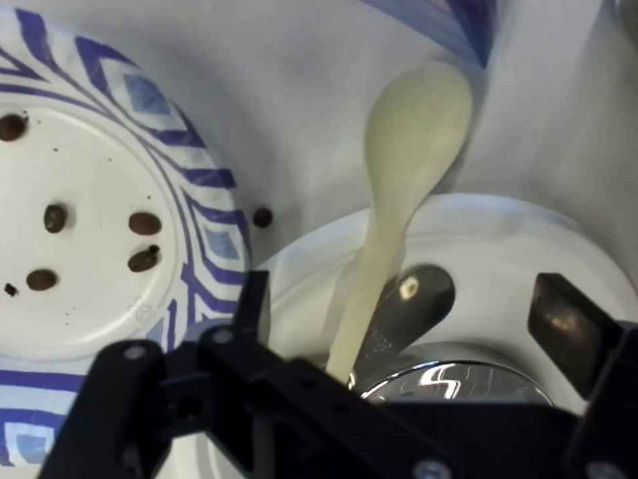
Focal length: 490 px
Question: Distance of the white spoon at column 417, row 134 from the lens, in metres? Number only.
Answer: 0.186

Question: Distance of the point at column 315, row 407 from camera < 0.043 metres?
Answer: no

